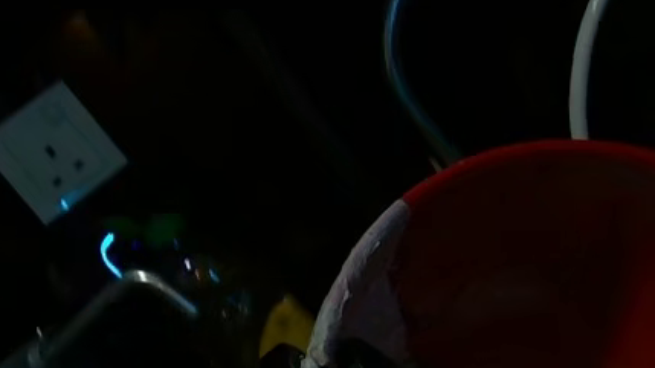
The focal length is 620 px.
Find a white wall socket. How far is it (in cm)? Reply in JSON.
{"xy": [51, 148], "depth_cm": 46.9}
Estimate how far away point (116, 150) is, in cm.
47.8
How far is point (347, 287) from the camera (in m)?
0.102
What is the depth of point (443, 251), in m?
0.127
